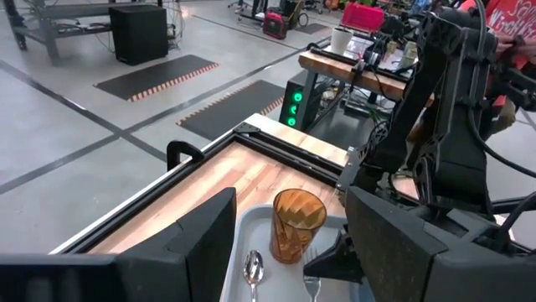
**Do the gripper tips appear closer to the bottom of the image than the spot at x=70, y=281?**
No.

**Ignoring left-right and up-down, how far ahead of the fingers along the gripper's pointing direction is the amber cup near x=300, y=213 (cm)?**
31.8cm.

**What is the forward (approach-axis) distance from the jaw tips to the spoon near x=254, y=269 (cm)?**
27.7cm.

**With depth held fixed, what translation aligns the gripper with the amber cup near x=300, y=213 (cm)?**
Right: 4.2cm / down: 20.9cm.

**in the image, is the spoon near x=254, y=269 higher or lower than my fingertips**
Lower.

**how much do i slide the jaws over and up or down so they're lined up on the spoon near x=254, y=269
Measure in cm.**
Left: 3.9cm / down: 29.6cm.

